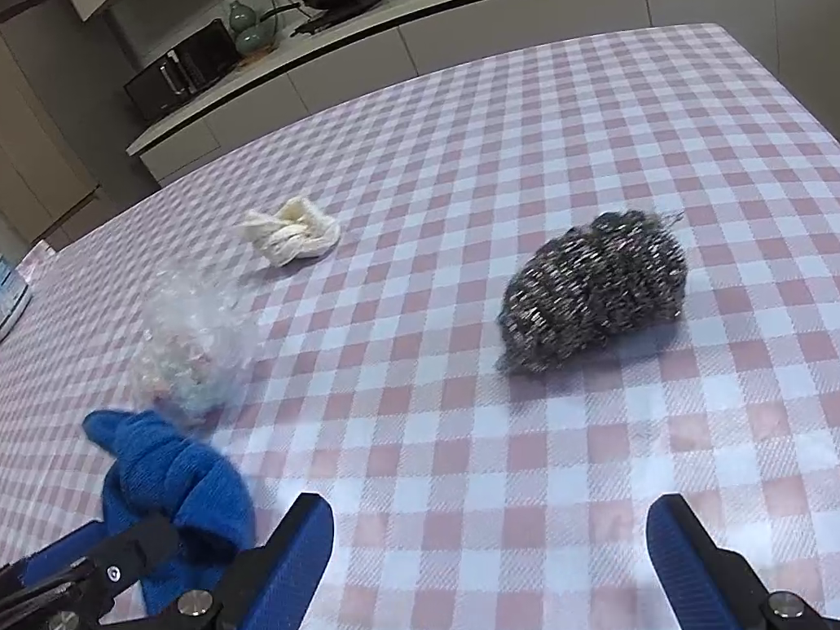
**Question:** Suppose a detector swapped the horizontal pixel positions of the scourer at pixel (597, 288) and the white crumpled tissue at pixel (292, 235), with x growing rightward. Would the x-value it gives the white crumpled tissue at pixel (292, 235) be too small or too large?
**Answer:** too large

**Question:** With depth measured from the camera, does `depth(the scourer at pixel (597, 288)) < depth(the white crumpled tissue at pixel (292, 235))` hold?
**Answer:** yes

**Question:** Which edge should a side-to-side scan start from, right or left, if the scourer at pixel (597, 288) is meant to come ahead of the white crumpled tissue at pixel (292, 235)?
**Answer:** right

